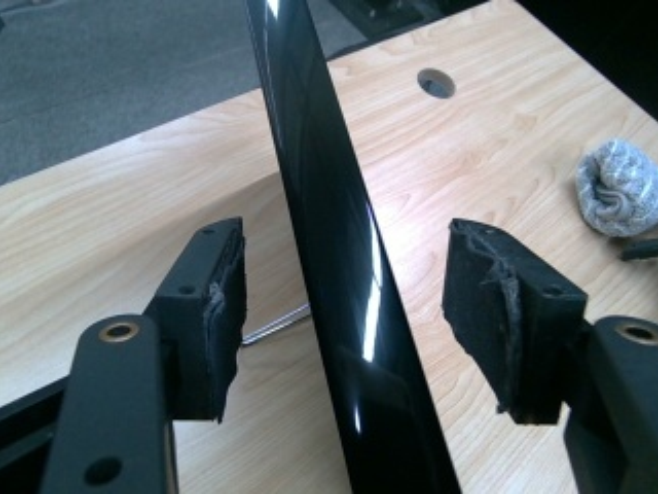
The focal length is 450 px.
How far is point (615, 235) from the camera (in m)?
0.46
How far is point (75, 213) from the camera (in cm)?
36.6
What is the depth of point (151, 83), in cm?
128.5
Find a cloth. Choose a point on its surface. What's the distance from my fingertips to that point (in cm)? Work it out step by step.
Where the fingertips would meet: at (342, 255), depth ≈ 11.2 cm
Cloth: at (636, 200), depth ≈ 42.6 cm
Forward = object depth − fingertip depth = 42.6 − 11.2 = 31.4 cm
Right of the fingertips ≈ 31.1 cm
Down from the fingertips ≈ -4.7 cm
Total distance = √(forward² + right² + down²) = √(31.4² + 31.1² + (-4.7)²) = 44.4 cm
